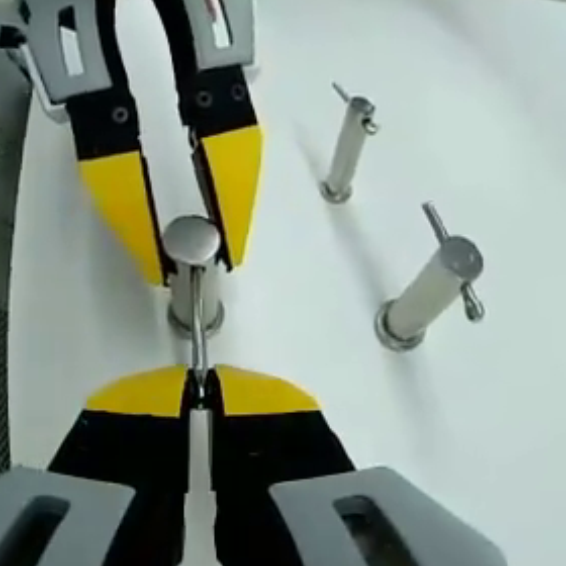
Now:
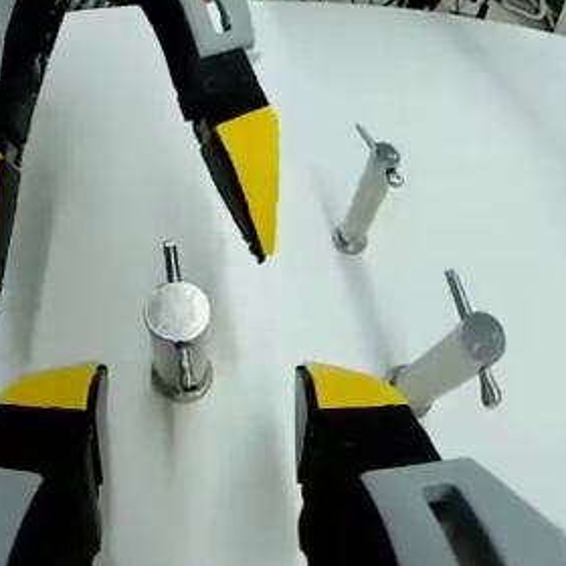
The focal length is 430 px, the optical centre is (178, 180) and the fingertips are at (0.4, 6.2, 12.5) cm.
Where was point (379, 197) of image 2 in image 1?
[358, 146]
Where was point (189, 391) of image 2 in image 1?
[202, 329]
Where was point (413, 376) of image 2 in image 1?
[405, 305]
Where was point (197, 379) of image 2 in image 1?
[209, 318]
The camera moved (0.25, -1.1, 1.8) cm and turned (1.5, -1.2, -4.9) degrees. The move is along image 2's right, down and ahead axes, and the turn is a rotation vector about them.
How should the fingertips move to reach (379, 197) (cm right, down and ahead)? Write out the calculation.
In image 1: (358, 146)
Lens distortion: too large to triangulate
Estimated depth ≈ 17.5 cm
Right of the camera ≈ 8.8 cm
Down from the camera ≈ 0.7 cm
Offset = (right, down, depth) - fingertips = (8.8, 0.7, 17.5) - (0.4, 6.2, 12.5) = (8.4, -5.5, 5.0) cm
Between the fingers? no
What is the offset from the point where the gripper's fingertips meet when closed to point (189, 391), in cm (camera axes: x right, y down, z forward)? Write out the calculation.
In image 1: (202, 329)
Lens distortion: too large to triangulate
Estimated depth ≈ 15.3 cm
Right of the camera ≈ 0.4 cm
Down from the camera ≈ 8.2 cm
Offset = (right, down, depth) - fingertips = (0.4, 8.2, 15.3) - (0.4, 6.2, 12.5) = (0.0, 2.0, 2.8) cm
Between the fingers? no
